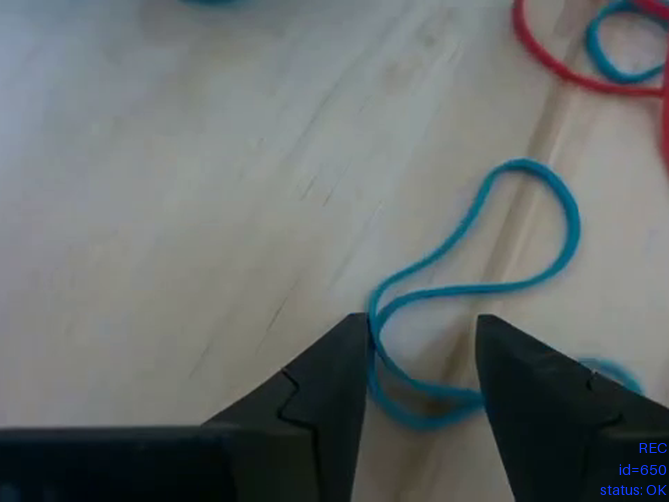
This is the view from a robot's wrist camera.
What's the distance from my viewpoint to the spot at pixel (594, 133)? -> about 0.111 m
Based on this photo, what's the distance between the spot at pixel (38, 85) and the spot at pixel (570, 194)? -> about 0.124 m
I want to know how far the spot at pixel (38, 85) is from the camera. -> about 0.102 m
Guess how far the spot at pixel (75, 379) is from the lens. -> about 0.095 m
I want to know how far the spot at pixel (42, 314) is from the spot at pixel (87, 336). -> about 0.010 m
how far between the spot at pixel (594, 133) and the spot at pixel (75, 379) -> about 0.133 m
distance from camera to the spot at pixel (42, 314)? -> about 0.096 m
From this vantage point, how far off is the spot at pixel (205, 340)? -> about 0.098 m
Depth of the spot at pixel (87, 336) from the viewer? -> about 0.096 m
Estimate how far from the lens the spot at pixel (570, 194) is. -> about 0.108 m
